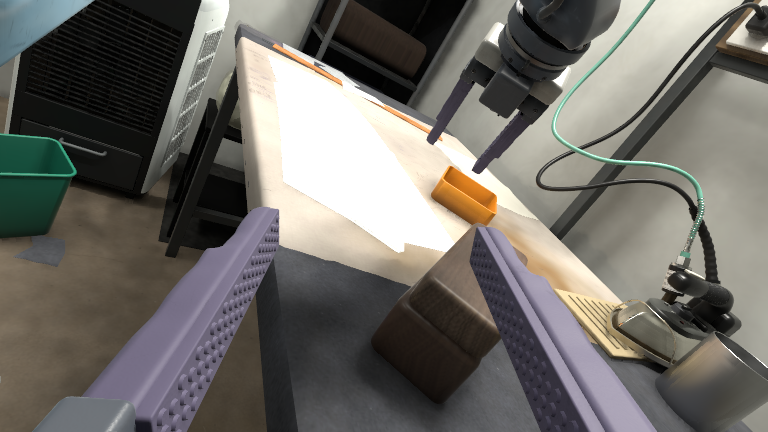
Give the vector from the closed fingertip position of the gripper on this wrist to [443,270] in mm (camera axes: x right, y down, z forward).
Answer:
(48, 33, 141)

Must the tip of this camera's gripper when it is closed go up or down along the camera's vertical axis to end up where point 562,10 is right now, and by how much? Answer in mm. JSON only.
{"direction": "up", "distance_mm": 156}

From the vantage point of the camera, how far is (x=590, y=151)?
3.395 feet

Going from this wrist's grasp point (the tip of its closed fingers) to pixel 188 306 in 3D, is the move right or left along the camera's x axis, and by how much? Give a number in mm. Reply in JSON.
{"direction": "left", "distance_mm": 45}

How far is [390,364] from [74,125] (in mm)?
1441

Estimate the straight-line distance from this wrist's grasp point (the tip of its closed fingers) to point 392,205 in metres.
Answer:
0.41

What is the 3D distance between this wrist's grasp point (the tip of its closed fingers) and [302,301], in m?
0.18

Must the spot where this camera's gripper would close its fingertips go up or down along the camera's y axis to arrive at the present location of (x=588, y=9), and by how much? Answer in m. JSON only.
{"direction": "up", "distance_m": 0.151}

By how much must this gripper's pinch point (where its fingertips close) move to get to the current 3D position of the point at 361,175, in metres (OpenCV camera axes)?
(-0.031, -0.069, 0.446)

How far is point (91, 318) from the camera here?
107.4 centimetres

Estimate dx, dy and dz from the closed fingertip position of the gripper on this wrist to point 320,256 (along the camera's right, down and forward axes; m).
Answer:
(-0.058, 0.030, 0.219)

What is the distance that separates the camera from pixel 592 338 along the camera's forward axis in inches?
22.21

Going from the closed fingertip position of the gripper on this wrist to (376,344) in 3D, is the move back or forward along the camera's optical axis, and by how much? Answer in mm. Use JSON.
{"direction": "forward", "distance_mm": 148}

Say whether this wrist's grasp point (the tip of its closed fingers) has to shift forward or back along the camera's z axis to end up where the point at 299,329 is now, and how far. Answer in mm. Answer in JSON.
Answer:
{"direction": "forward", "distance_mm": 130}

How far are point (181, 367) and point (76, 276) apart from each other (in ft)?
4.46

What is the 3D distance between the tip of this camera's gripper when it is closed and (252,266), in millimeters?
56

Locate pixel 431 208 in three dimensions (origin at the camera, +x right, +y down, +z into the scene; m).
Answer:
(0.077, -0.012, 0.658)

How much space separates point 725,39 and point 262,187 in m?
0.87

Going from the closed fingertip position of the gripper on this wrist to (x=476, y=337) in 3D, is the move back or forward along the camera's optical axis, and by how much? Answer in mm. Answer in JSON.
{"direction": "forward", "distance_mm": 117}

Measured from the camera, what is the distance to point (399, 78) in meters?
1.71
